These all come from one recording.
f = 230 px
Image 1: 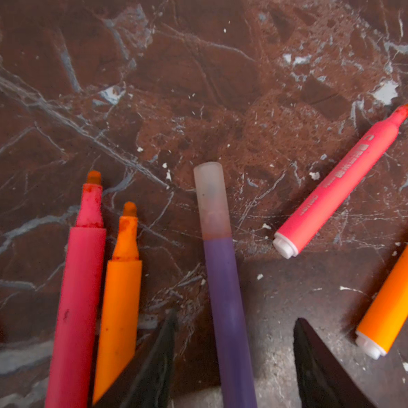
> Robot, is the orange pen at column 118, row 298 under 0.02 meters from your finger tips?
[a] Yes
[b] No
[b] No
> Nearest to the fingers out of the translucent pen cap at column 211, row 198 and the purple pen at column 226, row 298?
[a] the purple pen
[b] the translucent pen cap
[a] the purple pen
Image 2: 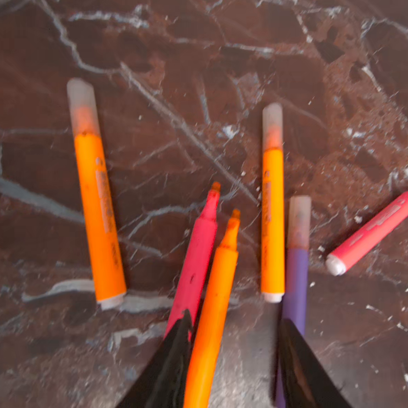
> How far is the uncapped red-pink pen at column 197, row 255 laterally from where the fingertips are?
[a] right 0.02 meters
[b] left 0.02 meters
[b] left 0.02 meters
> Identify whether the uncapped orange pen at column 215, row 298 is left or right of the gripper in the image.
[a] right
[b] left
[b] left
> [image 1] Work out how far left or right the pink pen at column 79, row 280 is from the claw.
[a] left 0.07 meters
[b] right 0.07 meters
[a] left 0.07 meters
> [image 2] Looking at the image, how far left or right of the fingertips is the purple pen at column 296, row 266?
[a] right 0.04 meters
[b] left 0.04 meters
[a] right 0.04 meters
